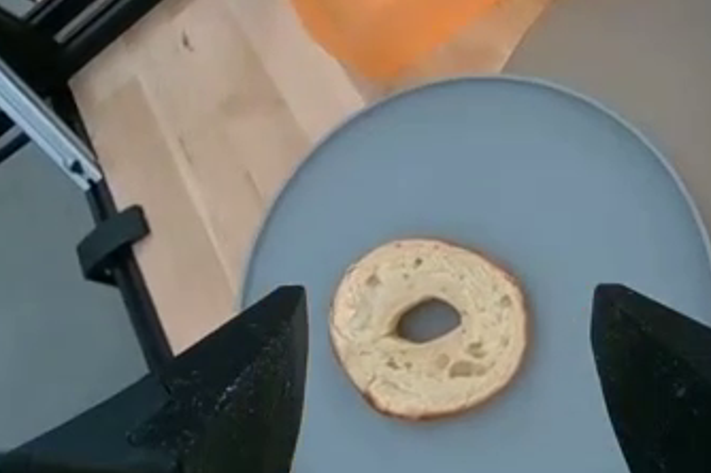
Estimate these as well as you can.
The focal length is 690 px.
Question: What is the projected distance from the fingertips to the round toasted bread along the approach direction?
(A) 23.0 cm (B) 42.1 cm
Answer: A

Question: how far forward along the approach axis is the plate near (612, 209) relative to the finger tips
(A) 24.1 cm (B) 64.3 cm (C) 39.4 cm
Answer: A

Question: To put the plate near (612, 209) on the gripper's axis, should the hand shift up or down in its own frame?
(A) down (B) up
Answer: A

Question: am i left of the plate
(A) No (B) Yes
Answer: B

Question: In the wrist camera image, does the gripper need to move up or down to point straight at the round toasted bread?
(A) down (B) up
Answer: A

